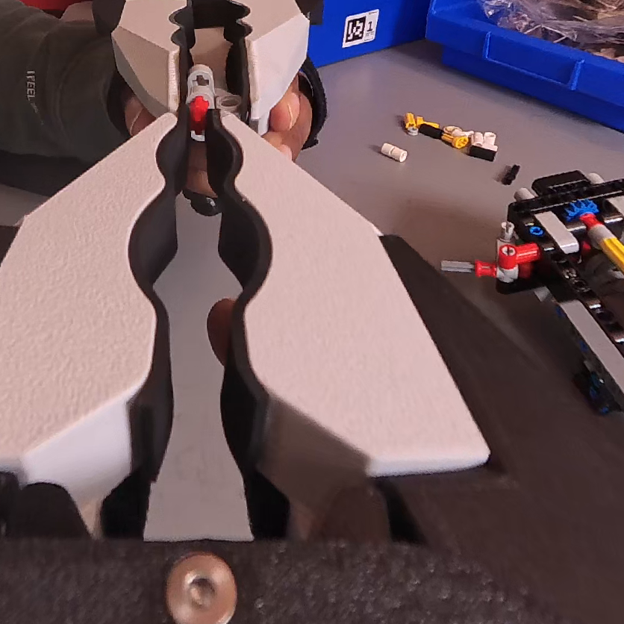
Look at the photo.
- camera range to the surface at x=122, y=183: 10 centimeters
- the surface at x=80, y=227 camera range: 9 centimeters
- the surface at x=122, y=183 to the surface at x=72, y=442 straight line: 5 centimeters
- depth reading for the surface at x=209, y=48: 23 centimeters
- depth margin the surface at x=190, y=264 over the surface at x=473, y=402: 25 centimeters
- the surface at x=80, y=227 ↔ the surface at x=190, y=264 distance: 24 centimeters
